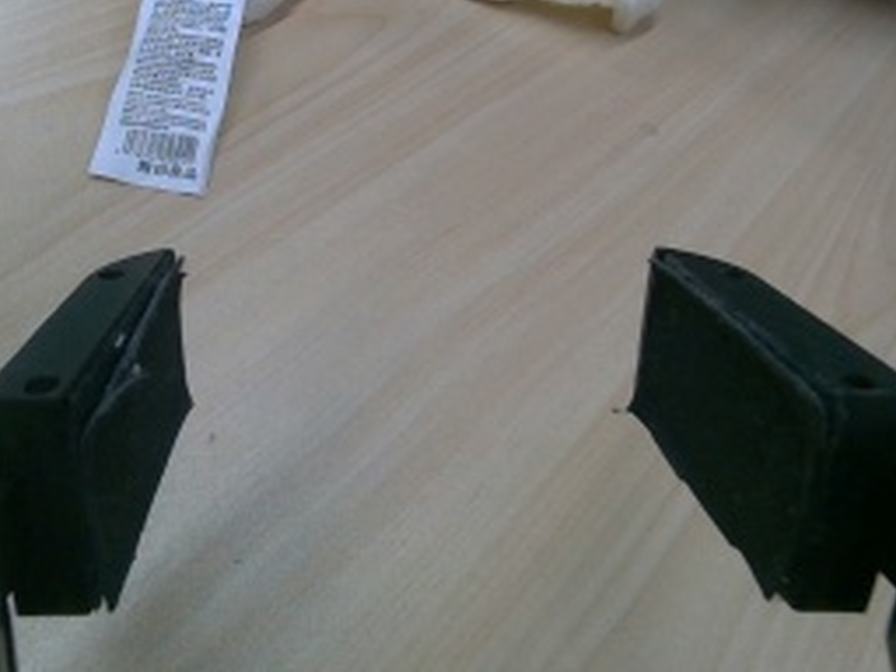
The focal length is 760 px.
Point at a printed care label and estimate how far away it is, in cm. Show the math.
Position in the image: (155, 145)
Opposite edges: (127, 61), (230, 83)
Size in the image = √((230 − 127)² + (83 − 61)²) = 105 px
True size ≈ 2.9 cm
Distance = focal length × true size / size in the image = 760 × 2.9 / 105 = 21.0 cm
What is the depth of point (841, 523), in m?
0.07
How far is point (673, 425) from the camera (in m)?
0.09
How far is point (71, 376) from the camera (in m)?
0.07
